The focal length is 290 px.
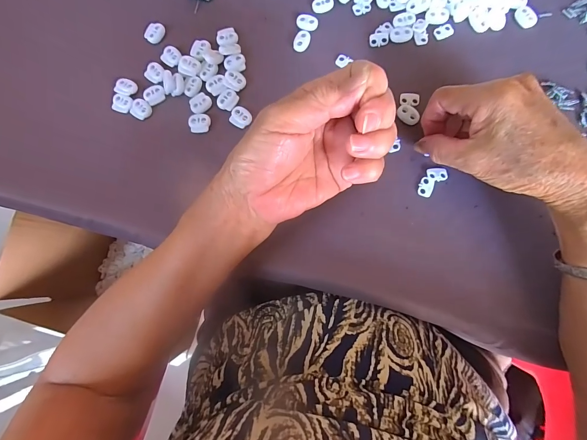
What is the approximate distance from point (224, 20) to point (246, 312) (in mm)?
313

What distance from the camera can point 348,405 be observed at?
0.208 m

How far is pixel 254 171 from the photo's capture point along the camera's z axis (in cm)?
18.5

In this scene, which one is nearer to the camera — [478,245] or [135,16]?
[478,245]

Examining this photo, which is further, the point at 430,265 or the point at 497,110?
the point at 430,265

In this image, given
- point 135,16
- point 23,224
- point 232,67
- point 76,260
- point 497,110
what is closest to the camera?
point 497,110

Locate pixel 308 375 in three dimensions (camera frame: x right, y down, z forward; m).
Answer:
(0.012, 0.126, 0.239)

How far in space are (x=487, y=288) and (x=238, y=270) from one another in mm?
225

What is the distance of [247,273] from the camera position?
0.884ft

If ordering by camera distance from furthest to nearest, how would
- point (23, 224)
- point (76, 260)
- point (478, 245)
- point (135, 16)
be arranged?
point (76, 260), point (23, 224), point (135, 16), point (478, 245)

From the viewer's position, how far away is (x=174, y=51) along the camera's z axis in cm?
31.2

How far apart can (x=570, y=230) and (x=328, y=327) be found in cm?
19.7

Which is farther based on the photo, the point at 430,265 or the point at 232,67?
the point at 232,67

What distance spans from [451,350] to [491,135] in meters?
0.200

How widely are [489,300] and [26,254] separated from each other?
76.5 centimetres

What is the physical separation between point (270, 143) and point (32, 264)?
66.7 cm

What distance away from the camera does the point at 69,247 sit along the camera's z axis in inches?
25.57

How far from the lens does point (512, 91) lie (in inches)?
7.83

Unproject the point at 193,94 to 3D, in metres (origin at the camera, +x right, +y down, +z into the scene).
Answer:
(-0.104, -0.130, 0.305)

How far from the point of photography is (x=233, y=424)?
0.187 m

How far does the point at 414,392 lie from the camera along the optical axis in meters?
0.232

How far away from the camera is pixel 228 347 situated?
297 millimetres

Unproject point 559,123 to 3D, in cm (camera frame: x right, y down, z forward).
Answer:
(17.6, -6.4, 19.5)
